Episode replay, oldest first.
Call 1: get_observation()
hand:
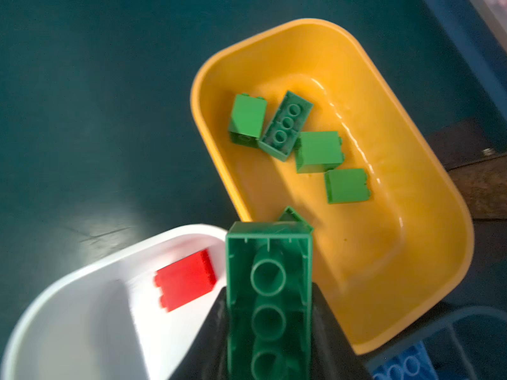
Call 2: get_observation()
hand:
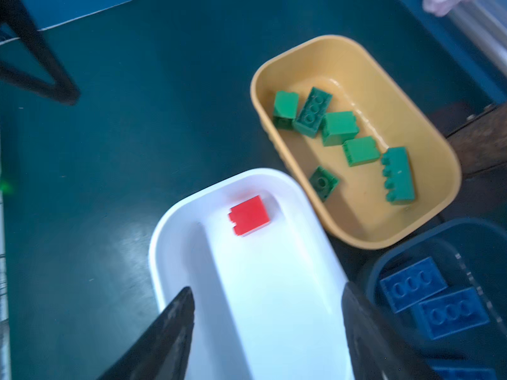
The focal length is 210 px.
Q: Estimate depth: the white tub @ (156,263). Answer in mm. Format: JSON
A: {"estimate_mm": 210}
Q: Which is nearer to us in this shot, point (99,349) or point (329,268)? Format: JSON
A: {"estimate": "point (329,268)"}
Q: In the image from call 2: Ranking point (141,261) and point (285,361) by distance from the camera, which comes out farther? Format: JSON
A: {"estimate": "point (141,261)"}
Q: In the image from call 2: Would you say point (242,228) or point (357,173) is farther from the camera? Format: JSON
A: {"estimate": "point (357,173)"}
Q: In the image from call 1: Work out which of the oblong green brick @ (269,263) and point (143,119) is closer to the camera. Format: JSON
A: {"estimate": "oblong green brick @ (269,263)"}
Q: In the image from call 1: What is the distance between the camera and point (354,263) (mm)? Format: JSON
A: {"estimate_mm": 214}
